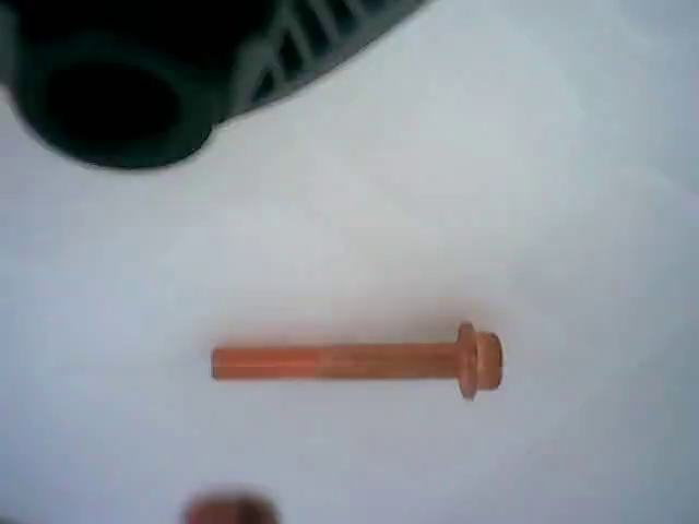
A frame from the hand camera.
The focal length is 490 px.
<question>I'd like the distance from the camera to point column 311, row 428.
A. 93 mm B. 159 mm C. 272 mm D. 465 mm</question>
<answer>C</answer>
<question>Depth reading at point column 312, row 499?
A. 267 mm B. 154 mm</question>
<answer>A</answer>
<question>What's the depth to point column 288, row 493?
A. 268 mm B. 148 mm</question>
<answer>A</answer>
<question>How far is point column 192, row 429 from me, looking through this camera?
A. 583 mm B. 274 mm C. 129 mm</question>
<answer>B</answer>
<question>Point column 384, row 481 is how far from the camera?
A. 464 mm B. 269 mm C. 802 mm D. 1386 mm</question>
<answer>B</answer>
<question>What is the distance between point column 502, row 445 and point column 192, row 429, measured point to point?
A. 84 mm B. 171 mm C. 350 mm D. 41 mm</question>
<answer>B</answer>
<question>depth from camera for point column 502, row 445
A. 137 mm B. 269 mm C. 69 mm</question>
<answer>B</answer>
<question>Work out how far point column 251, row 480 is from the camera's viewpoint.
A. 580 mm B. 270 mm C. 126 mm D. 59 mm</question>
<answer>B</answer>
